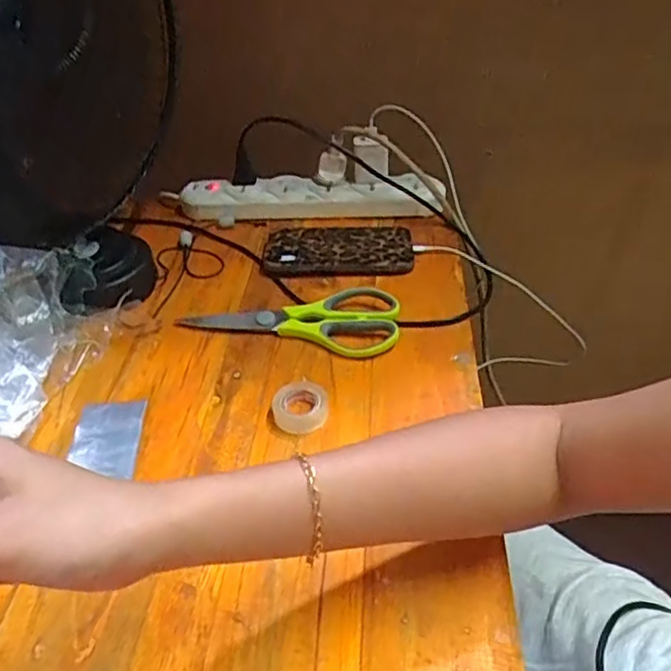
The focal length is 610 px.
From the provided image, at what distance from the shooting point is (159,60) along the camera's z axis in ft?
1.988

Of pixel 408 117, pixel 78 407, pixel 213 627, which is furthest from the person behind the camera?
pixel 408 117

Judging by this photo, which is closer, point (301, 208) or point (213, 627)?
point (213, 627)

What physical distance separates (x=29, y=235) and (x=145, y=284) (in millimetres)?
197

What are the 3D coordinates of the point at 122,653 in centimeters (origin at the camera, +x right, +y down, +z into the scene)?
(-12.0, 17.9, 34.5)

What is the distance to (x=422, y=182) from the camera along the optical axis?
67.5cm

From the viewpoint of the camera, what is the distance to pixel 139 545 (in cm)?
24.9

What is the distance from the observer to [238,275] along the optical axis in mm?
622

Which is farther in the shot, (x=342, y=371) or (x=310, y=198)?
(x=310, y=198)

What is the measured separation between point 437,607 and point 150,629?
0.545 feet

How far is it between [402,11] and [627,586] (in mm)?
529

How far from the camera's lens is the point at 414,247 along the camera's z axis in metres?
0.638

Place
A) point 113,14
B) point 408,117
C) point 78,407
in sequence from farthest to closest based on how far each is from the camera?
point 408,117 > point 113,14 > point 78,407

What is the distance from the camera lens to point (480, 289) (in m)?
0.735

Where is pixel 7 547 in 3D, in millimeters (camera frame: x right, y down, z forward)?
(-120, 78, 224)

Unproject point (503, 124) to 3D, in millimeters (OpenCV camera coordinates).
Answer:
(191, -240, 698)

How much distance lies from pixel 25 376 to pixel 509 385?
2.082 feet

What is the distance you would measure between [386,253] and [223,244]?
0.177 metres

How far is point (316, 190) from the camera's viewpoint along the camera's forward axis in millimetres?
693

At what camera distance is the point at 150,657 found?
34.3 cm

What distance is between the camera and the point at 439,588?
14.30 inches

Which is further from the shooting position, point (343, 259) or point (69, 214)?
point (69, 214)

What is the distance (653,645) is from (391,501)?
329 mm
